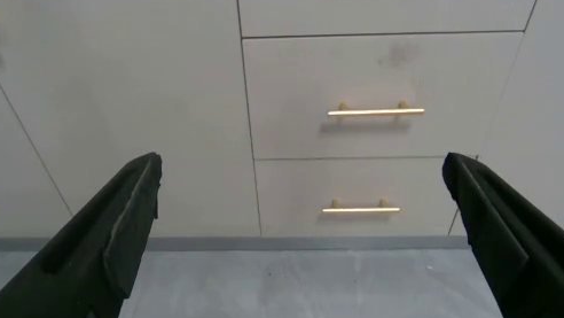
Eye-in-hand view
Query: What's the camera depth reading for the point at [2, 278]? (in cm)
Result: 86.8
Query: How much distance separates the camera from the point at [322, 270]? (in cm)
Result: 86.1
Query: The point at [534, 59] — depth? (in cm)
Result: 60.5
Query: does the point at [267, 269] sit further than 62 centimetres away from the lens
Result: Yes.
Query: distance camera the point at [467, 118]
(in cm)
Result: 67.3
